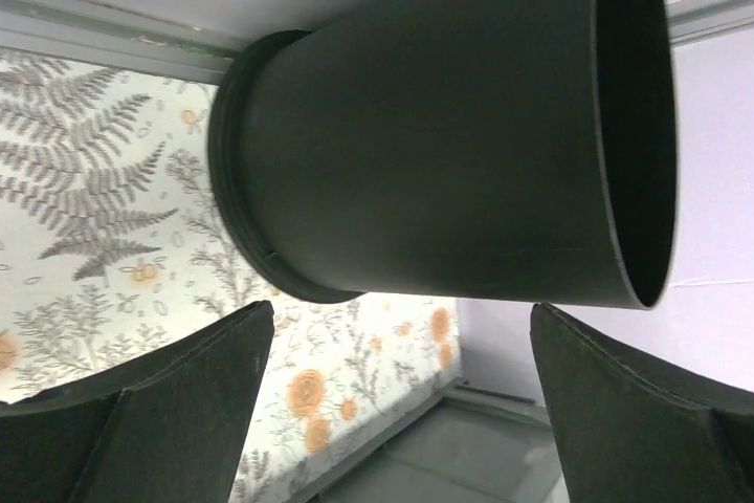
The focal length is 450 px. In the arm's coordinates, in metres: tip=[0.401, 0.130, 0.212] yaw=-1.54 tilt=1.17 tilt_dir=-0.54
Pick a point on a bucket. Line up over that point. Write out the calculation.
Bucket: at (435, 158)
Going straight down, the gripper lands at: (142, 289)
Gap right in the image ≈ 0.057 m
Gap up in the image ≈ 0.065 m
Image right, in the arm's axes = (cos(yaw), sin(yaw)) = (cos(-1.54), sin(-1.54)) = (0.031, -1.000)
Image up, in the arm's axes = (-sin(yaw), cos(yaw)) = (1.000, 0.031)
Move = gap right × image right + gap up × image up = 0.057 × (0.031, -1.000) + 0.065 × (1.000, 0.031) = (0.067, -0.055) m
Target = tip + move = (0.401, 0.130) + (0.067, -0.055) = (0.468, 0.075) m
Distance to move = √(0.067² + (-0.055)²) = 0.087 m
Lined up to begin with (within 0.02 m)? 0.087 ≥ 0.02, so no
